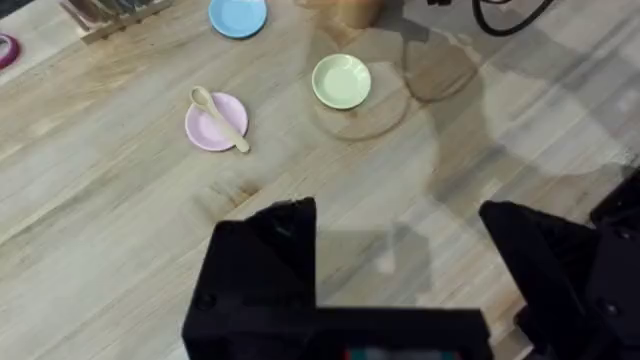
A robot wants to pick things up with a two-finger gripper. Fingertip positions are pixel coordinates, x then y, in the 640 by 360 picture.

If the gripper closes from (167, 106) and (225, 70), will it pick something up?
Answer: No

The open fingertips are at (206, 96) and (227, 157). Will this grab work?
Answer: No

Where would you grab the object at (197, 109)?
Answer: [[185, 139], [247, 107]]

